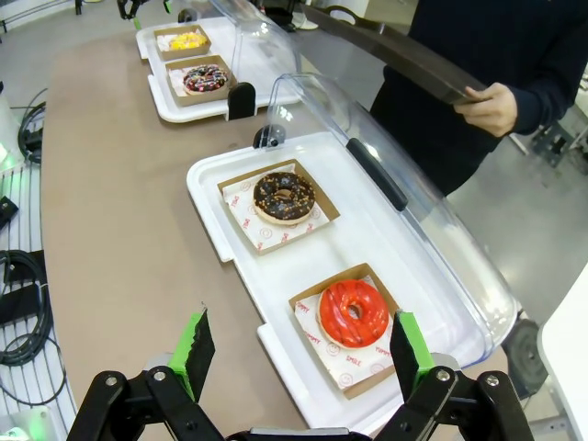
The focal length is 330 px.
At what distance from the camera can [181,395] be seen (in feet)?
0.266

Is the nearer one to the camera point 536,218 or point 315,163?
point 315,163

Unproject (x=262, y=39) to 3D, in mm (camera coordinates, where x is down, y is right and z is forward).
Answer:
(-339, -59, 537)

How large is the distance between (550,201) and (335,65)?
2.231m

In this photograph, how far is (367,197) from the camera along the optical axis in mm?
558

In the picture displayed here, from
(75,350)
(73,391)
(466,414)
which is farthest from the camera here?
(75,350)

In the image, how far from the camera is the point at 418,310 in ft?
1.515

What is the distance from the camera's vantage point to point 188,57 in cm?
70.7

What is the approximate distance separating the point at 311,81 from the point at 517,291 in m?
1.957

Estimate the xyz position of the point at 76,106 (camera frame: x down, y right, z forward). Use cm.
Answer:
(-25.9, -46.6, 57.2)

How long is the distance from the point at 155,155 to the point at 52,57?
2.513 metres

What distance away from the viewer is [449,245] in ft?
0.997

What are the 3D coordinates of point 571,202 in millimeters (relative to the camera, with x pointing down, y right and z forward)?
(-237, 2639, 2389)

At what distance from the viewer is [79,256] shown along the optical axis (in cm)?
40.9

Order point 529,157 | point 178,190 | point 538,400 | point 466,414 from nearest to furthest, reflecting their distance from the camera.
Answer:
point 466,414 < point 178,190 < point 538,400 < point 529,157

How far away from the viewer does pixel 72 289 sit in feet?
1.254

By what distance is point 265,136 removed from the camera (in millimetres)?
520

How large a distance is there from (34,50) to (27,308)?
112.22 inches

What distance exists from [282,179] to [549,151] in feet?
11.170

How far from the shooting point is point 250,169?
0.528 metres

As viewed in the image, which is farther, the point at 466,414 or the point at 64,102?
the point at 64,102

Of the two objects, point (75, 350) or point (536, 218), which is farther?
point (536, 218)

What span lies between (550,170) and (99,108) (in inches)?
140.65
